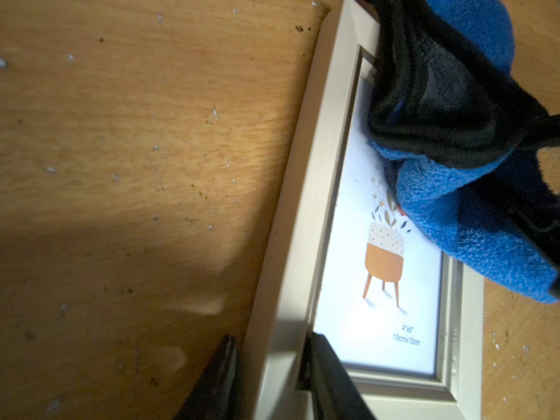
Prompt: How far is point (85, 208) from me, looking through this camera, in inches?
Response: 3.0 inches

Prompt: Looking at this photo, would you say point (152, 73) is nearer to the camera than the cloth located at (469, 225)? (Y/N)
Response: Y

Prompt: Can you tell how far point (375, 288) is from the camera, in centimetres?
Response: 12.4 centimetres

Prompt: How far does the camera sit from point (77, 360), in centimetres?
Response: 7.1 centimetres

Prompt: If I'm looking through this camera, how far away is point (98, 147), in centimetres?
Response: 8.1 centimetres

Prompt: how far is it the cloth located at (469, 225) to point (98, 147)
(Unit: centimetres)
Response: 17.0 centimetres

